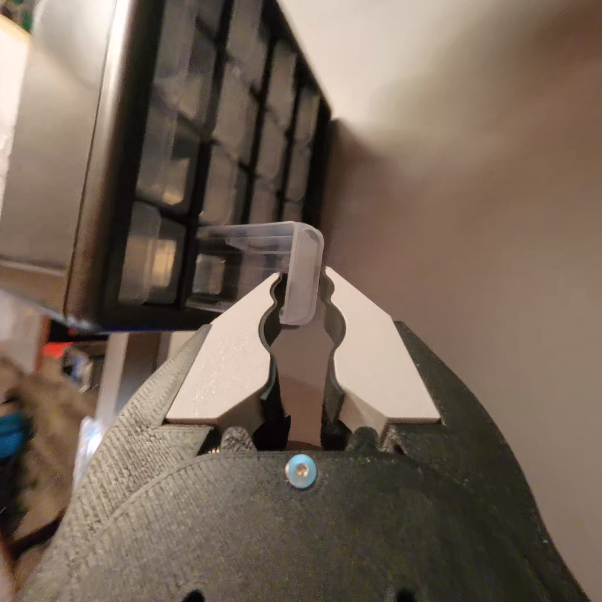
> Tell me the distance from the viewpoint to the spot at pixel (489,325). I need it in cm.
Roughly 21.4 cm.
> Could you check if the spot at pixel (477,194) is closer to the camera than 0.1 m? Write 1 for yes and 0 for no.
0
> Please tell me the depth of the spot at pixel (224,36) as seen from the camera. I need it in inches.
The camera is 6.7 in from the spot at pixel (224,36).
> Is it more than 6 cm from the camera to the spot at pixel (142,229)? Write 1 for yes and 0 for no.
1
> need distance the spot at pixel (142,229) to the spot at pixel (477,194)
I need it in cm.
That's roughly 26.6 cm.
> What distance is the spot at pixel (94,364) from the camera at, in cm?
Its depth is about 157.8 cm.
